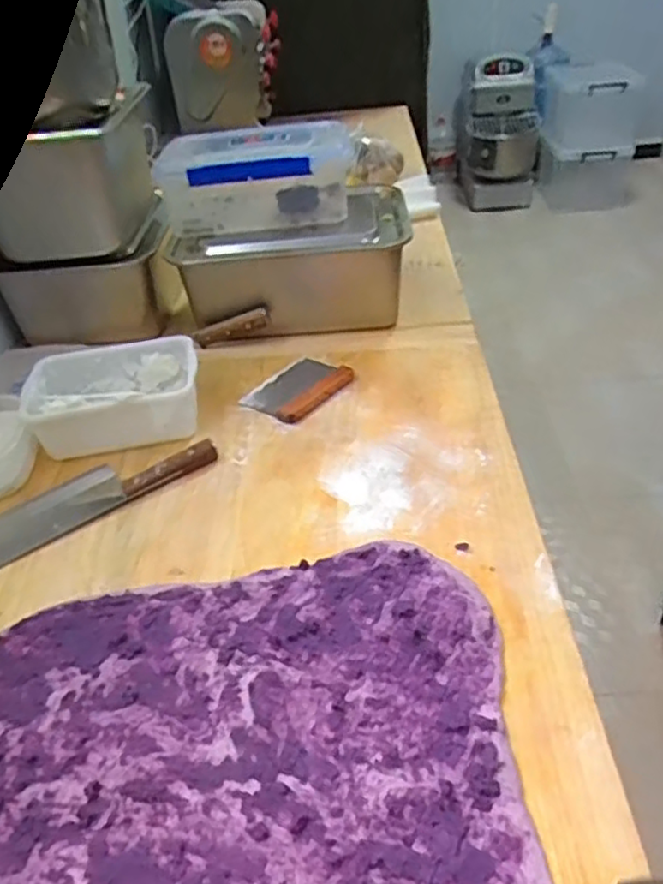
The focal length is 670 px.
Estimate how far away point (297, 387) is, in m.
0.976
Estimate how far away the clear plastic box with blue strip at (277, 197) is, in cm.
109.1
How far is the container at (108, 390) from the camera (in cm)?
92.7
